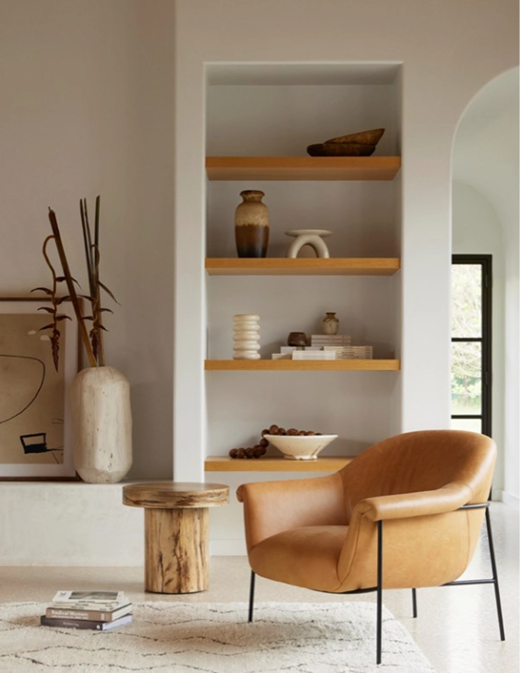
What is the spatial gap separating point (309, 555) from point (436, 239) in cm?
244

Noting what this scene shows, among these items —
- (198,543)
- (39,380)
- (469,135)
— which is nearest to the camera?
(198,543)

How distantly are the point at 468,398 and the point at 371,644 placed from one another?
542cm

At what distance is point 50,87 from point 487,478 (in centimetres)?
366

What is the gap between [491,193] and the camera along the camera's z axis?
840cm

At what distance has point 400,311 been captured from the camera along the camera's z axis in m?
5.40

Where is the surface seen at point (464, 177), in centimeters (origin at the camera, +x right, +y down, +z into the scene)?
(173, -135, 838)

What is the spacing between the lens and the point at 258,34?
5410mm

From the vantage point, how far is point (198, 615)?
13.3ft

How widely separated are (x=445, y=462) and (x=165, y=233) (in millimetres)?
2640

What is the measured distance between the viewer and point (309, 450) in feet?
17.7

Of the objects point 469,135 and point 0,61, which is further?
point 469,135

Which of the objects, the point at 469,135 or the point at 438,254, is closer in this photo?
the point at 438,254

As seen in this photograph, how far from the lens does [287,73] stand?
5.57 metres

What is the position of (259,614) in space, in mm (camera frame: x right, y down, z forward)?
(-1, 1136, 4051)

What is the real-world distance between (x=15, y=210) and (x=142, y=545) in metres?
2.10

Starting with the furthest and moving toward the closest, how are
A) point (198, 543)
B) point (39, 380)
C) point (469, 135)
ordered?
point (469, 135)
point (39, 380)
point (198, 543)

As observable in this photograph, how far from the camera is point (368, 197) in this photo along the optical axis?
227 inches

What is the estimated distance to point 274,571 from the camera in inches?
141

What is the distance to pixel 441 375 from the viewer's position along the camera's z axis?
5359mm

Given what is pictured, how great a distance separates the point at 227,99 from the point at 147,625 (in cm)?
318

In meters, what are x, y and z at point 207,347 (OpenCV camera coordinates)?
(-0.30, 0.06, 5.73)

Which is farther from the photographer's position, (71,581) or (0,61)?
(0,61)
